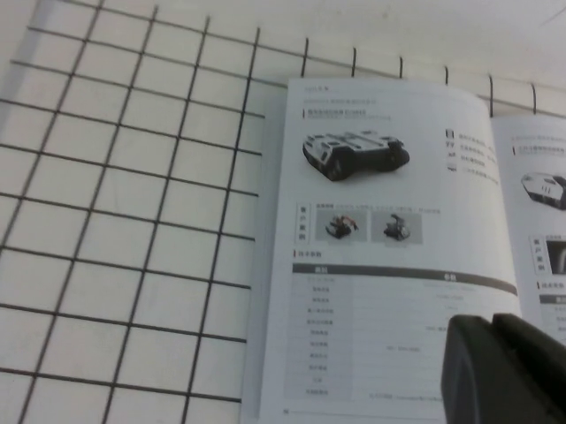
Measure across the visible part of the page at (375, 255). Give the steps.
True span ≈ 19.3 cm
Endpoints: (274, 247), (512, 267)
Apparent span = √((512 − 274)² + (267 − 247)²) = 239 px
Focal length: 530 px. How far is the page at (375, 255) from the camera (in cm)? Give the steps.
Depth = focal length × true span / apparent span = 530 × 19.3 / 239 = 42.8 cm
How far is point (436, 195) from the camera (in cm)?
44.1
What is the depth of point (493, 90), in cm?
54.7
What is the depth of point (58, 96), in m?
0.431
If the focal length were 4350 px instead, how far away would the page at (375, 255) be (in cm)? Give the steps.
Depth = focal length × true span / apparent span = 4350 × 19.3 / 239 = 351.3 cm
